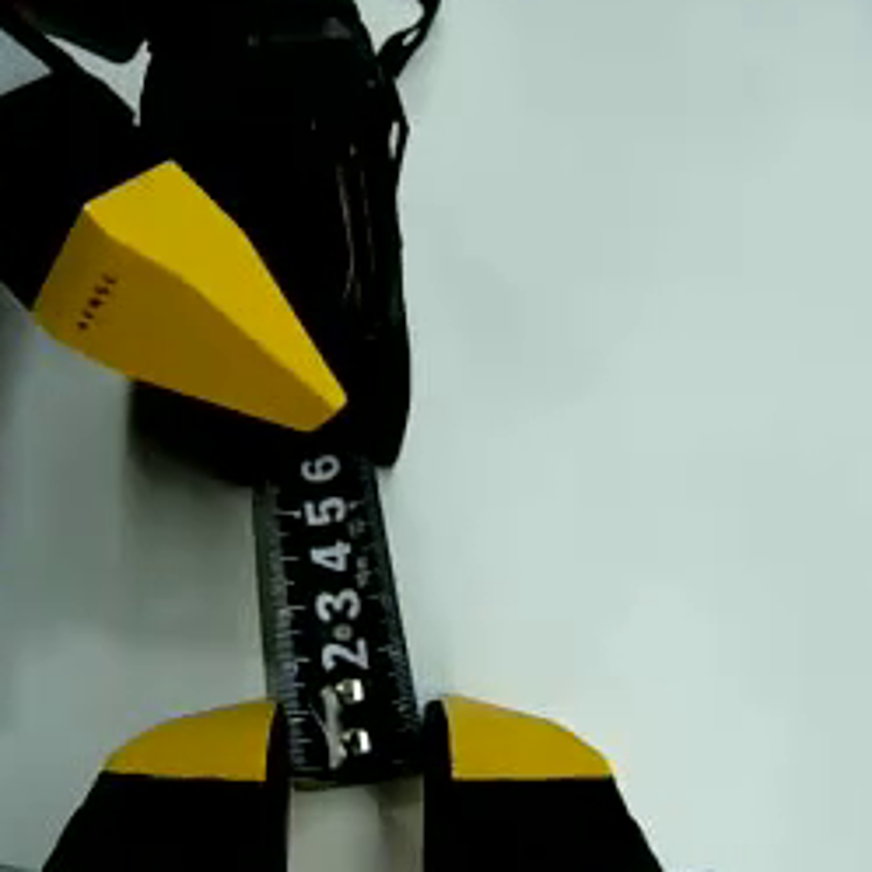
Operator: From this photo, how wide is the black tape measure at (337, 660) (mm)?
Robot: 23 millimetres
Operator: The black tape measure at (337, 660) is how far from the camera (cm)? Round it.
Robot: 11 centimetres
